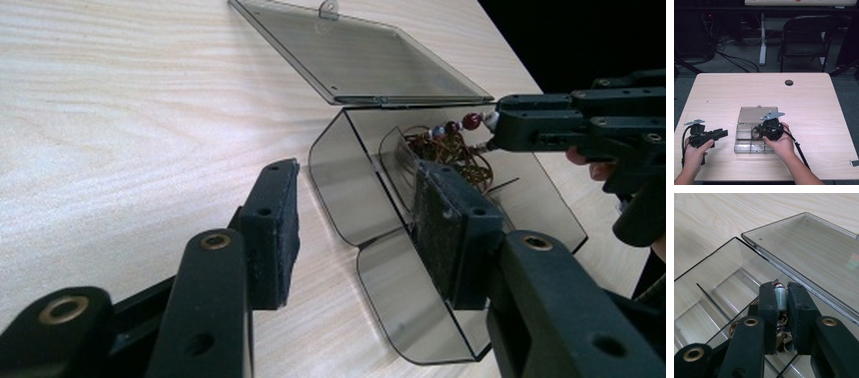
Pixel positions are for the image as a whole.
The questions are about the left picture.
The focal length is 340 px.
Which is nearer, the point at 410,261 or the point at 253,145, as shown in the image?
the point at 410,261

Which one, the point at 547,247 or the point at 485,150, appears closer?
the point at 547,247

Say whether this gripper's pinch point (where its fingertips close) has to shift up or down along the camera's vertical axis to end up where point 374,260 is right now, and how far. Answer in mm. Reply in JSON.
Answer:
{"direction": "down", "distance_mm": 32}

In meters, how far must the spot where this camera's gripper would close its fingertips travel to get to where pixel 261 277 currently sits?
0.045

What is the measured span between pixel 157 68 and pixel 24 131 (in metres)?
0.065

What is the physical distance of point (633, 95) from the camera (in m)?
0.189

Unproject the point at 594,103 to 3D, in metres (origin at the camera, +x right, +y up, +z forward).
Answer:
(0.149, 0.049, 0.193)

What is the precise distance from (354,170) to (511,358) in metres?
0.107

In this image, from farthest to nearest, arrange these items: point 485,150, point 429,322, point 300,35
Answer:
point 300,35 → point 485,150 → point 429,322

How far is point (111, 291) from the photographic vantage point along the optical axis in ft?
0.390

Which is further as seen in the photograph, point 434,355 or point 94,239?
point 434,355

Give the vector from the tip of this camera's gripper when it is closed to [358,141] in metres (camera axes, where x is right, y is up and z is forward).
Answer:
(0.002, 0.024, 0.045)

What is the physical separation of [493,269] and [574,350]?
3.1cm

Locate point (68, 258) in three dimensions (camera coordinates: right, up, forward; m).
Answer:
(-0.091, -0.024, 0.116)

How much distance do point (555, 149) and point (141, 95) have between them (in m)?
0.218

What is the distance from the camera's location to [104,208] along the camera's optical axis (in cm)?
12.9

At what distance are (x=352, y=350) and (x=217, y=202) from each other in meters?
0.093

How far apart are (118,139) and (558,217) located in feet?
0.953

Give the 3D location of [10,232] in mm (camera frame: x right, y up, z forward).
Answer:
(-106, -14, 111)

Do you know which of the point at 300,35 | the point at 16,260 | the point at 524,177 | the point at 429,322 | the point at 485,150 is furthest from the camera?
the point at 524,177

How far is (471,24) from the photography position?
1.640ft

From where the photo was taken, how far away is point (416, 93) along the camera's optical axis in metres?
0.238

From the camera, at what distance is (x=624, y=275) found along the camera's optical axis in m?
0.371

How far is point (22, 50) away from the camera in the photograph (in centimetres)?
13.9

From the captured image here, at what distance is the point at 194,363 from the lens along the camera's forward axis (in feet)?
0.150

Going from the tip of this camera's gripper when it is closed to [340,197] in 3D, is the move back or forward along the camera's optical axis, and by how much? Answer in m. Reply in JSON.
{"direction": "forward", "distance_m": 0.063}

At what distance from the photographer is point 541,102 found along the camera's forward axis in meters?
0.194
